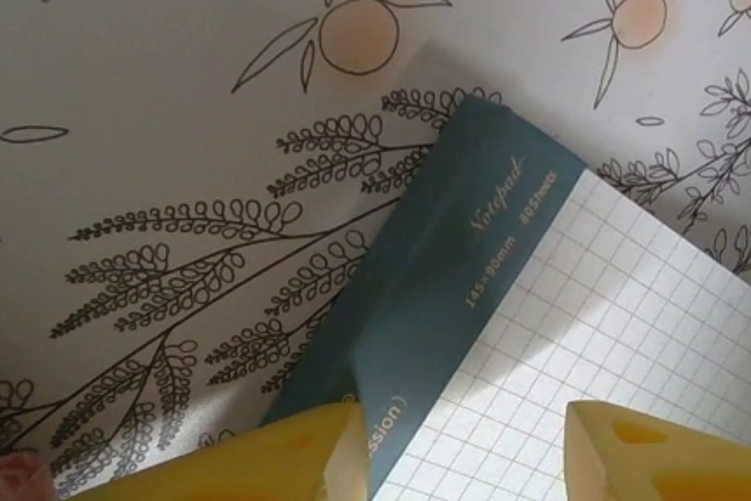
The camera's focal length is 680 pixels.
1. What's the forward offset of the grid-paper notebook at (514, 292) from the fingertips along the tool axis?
1.5 centimeters
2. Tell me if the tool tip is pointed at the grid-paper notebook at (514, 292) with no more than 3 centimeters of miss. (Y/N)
Y
